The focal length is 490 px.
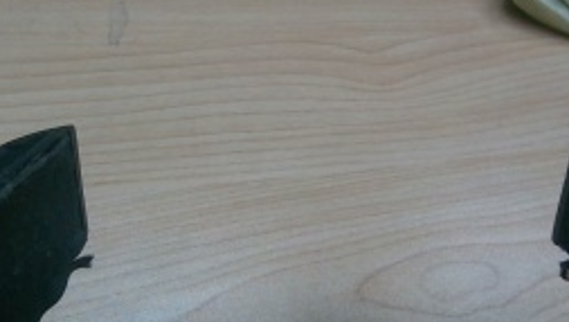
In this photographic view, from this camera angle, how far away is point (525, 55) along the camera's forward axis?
9.46 inches

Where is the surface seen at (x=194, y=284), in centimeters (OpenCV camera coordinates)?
(-2.6, 3.5, 14.2)

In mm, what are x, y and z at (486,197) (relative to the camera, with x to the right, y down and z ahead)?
(71, 12, 174)

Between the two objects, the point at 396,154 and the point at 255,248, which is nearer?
the point at 255,248

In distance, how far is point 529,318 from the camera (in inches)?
5.60

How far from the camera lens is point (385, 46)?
23.7 cm

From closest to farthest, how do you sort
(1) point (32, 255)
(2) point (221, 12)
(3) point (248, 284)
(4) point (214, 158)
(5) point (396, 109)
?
1. (1) point (32, 255)
2. (3) point (248, 284)
3. (4) point (214, 158)
4. (5) point (396, 109)
5. (2) point (221, 12)

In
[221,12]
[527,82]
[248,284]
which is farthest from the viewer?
[221,12]

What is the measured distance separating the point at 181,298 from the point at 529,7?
23.4 centimetres

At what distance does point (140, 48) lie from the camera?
0.22 m

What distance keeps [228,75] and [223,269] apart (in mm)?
96

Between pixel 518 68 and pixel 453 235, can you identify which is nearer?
pixel 453 235

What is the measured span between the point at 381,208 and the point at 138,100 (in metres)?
0.10

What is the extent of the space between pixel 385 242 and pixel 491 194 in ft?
0.15

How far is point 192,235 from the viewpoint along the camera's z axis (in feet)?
0.51

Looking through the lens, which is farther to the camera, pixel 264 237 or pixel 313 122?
pixel 313 122

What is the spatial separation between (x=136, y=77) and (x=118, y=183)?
60 mm

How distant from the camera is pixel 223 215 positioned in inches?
6.31

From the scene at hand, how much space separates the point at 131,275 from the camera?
142 mm

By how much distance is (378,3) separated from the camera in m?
0.27

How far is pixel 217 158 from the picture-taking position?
0.18 metres

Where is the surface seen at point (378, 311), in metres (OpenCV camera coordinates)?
(0.027, 0.042, 0.141)

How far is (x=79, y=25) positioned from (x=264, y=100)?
0.10m
